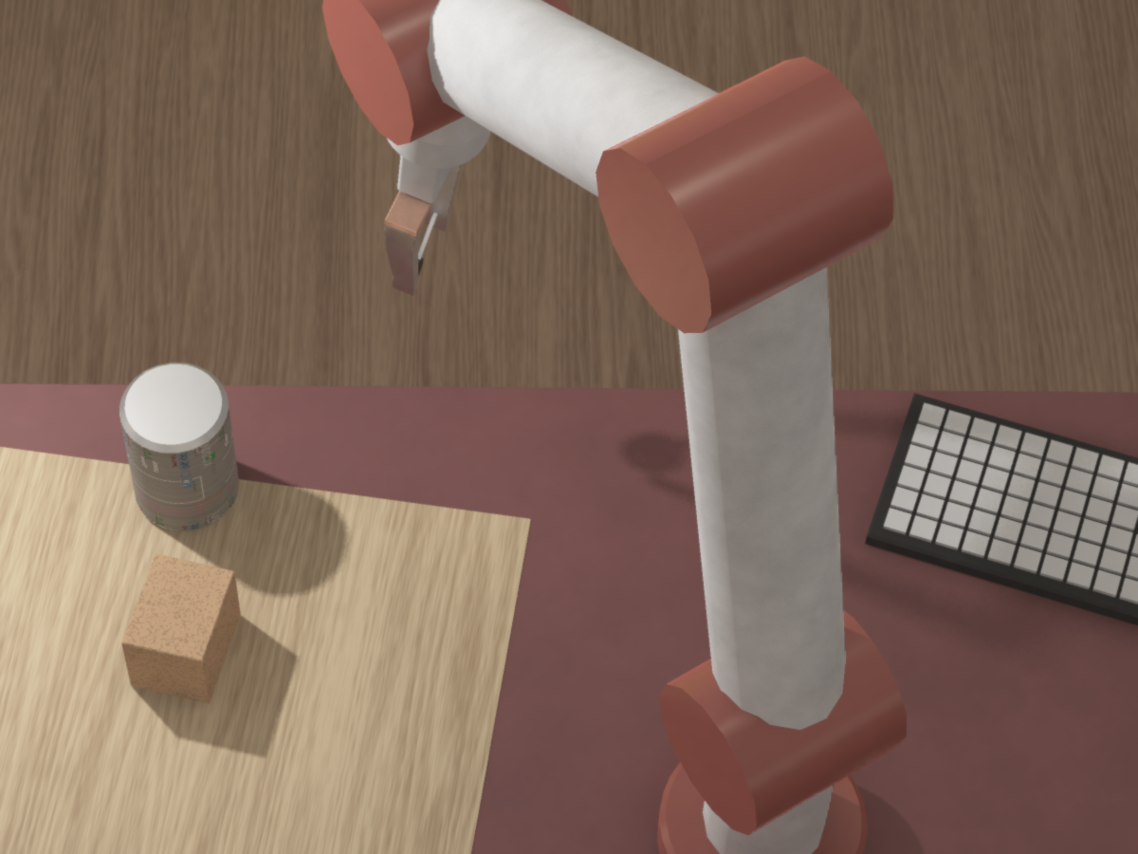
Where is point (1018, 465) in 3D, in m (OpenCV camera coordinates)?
(0.323, 0.028, 2.083)

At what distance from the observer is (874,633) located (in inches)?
79.67

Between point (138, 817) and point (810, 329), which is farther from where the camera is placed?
point (138, 817)

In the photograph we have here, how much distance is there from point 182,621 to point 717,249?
0.656m

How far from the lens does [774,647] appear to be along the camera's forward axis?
1678 mm

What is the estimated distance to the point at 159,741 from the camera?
6.442 feet

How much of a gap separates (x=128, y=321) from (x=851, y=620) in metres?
1.500

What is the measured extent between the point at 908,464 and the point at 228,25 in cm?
148.4

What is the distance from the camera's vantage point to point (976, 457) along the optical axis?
6.842 ft

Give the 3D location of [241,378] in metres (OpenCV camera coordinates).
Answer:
(-0.346, -0.052, 3.065)

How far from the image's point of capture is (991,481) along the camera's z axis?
6.807 ft

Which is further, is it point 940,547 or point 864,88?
point 864,88

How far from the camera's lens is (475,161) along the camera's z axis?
3.233 metres

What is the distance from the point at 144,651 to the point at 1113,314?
1.509m

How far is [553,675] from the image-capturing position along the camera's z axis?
6.560ft

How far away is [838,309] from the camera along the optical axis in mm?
3133

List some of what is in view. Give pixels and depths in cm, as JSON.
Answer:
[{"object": "can", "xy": [179, 446], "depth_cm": 196.5}]

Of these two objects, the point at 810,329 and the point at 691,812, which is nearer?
the point at 810,329
